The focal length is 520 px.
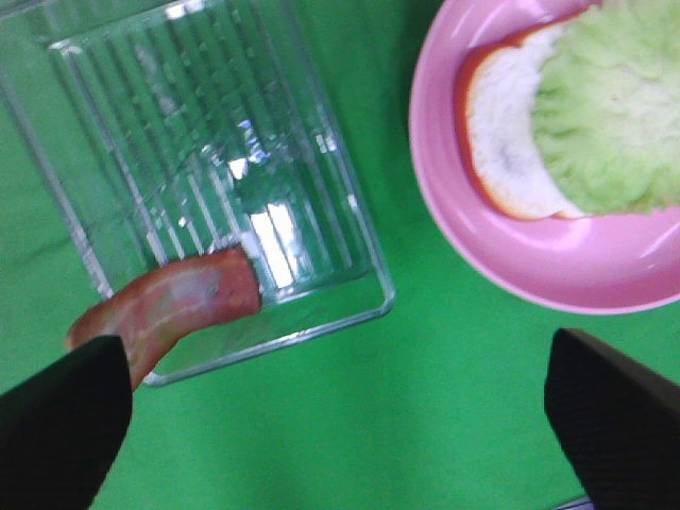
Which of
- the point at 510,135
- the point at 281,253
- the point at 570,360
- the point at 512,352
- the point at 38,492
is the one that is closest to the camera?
the point at 38,492

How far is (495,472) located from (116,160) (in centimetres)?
29.9

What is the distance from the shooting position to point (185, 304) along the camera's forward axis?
29.6cm

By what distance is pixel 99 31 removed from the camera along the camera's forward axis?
10.65 inches

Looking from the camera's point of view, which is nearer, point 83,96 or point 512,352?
point 83,96

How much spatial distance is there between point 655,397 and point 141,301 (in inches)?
9.42

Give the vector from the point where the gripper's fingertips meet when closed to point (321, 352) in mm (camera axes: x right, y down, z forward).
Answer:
(-10, 41, 196)

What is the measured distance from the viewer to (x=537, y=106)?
0.860 feet

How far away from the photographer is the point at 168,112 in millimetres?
281

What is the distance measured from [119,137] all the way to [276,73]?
0.091 m

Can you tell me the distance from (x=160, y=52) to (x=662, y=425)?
268 mm

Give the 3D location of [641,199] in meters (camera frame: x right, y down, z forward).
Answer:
(0.158, -0.017, 0.276)

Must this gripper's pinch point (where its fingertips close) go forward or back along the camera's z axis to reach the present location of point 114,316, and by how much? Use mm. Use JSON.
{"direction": "forward", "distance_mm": 125}

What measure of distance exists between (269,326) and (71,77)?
0.172 meters

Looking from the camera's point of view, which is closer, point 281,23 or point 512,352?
point 281,23

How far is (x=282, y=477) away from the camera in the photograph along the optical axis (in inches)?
13.20

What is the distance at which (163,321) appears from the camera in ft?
0.934

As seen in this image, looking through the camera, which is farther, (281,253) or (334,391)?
(334,391)

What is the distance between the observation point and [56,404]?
9.1 cm

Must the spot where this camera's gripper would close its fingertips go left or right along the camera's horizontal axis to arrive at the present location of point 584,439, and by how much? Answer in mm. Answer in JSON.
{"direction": "right", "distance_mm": 50}

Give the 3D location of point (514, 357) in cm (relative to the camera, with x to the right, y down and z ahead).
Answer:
(10.8, 7.7, 32.2)

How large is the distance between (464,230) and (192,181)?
15.1 cm

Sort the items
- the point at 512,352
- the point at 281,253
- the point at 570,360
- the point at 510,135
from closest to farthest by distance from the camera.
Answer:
1. the point at 570,360
2. the point at 510,135
3. the point at 281,253
4. the point at 512,352

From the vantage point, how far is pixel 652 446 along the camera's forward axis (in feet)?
0.283

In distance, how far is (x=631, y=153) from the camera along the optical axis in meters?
0.269

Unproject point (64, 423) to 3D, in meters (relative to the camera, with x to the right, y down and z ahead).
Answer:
(-0.048, 0.034, 0.094)

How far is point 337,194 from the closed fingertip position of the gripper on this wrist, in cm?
18.1
